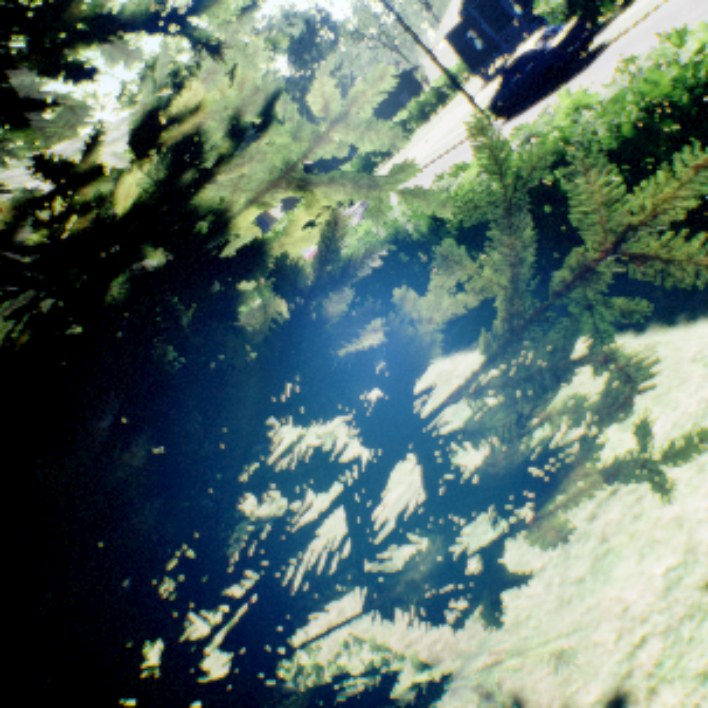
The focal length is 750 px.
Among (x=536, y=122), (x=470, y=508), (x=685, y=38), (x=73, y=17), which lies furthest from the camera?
(x=536, y=122)

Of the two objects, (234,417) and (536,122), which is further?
(536,122)

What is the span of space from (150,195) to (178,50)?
55.0 meters

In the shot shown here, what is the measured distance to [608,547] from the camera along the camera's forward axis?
17.3 ft

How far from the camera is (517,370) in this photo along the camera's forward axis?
96.5 inches

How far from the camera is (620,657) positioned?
4.56 meters

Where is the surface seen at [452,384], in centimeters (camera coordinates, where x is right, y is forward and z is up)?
(125, 978, -32)

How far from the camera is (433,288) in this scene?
2.64 metres

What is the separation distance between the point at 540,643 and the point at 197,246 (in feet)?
10.3

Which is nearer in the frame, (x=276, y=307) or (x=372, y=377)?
(x=372, y=377)

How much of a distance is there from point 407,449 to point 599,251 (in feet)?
2.93

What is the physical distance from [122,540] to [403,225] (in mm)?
8927

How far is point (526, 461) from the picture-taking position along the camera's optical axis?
254 centimetres

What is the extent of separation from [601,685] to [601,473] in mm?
2301

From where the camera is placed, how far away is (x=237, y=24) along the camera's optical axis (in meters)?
4.24

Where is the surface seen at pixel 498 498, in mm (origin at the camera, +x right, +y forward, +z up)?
(475, 2586, -449)

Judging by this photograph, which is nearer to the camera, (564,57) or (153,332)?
(153,332)

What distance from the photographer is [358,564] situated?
2.45 meters

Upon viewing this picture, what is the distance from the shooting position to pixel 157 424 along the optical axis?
9.01 feet

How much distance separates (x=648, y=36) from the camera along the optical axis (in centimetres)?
1809

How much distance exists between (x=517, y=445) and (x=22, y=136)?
2.69 meters

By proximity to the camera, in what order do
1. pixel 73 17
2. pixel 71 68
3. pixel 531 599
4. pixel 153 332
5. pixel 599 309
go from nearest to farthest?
1. pixel 599 309
2. pixel 73 17
3. pixel 71 68
4. pixel 153 332
5. pixel 531 599

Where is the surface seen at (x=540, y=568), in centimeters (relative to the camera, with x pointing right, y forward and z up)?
(132, 567, -145)
